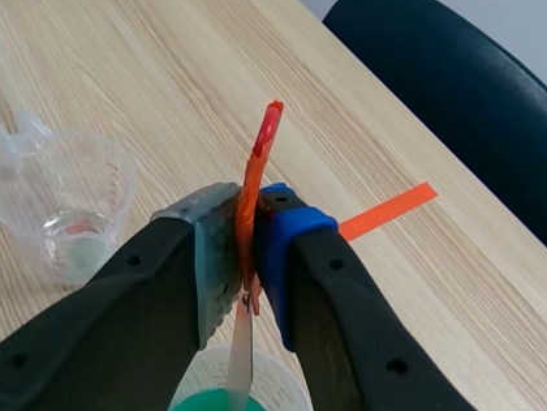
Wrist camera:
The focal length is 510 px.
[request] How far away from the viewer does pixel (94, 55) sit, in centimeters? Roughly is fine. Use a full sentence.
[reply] The distance from the camera to pixel (94, 55) is 55 cm.
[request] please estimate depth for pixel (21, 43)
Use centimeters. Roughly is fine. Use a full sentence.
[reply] The distance from the camera to pixel (21, 43) is 54 cm.
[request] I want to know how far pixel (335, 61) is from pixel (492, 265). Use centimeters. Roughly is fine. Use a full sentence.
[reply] The 3D distance between pixel (335, 61) and pixel (492, 265) comes to 31 cm.
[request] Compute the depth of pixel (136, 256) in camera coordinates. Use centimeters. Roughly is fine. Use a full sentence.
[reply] Relative to the camera, pixel (136, 256) sits at a depth of 9 cm.
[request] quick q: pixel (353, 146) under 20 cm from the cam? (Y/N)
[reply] N
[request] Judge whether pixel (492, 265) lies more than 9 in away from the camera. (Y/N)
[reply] Y
